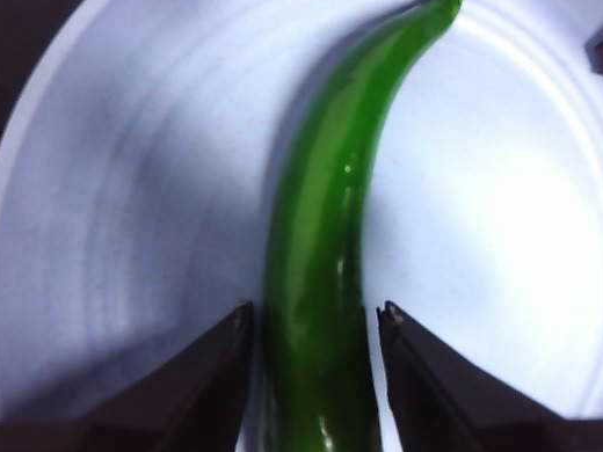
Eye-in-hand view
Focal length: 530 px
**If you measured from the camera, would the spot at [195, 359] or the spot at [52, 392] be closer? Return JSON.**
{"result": "spot at [195, 359]"}

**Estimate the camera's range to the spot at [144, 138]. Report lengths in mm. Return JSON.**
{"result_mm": 137}

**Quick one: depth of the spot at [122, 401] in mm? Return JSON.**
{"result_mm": 85}

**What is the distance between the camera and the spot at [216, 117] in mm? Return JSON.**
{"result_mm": 145}

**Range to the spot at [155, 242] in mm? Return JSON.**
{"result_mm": 139}

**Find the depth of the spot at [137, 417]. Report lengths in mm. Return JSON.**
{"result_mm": 81}

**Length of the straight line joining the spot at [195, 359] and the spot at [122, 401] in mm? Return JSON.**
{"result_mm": 17}

